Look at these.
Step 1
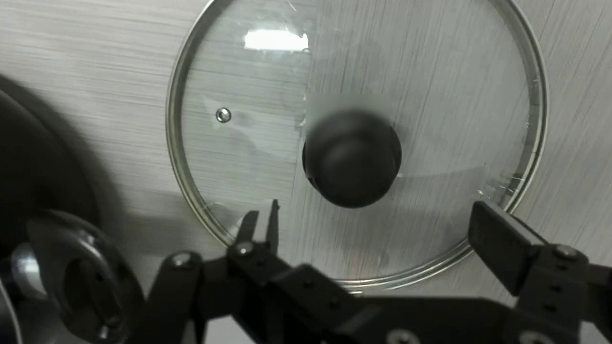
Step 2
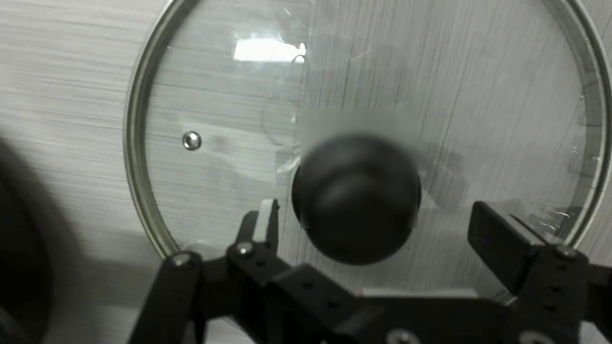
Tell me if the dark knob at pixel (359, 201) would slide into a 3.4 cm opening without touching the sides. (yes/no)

No

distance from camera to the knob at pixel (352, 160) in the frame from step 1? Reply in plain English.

Measured from the camera, the knob at pixel (352, 160) in the frame from step 1 is 20.6 cm away.

